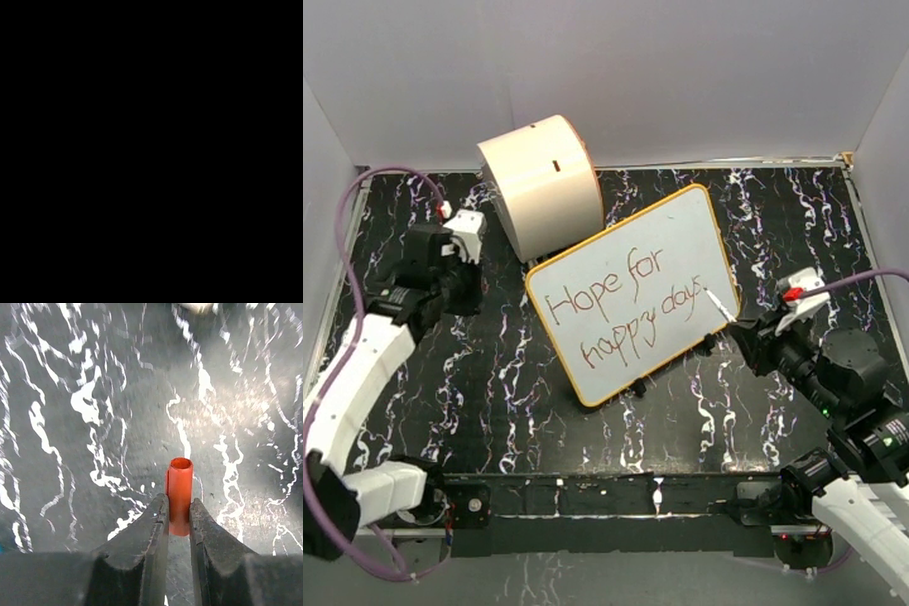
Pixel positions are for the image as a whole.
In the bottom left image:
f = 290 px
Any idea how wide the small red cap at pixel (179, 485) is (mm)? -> About 11 mm.
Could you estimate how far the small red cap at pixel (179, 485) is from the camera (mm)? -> About 130 mm.
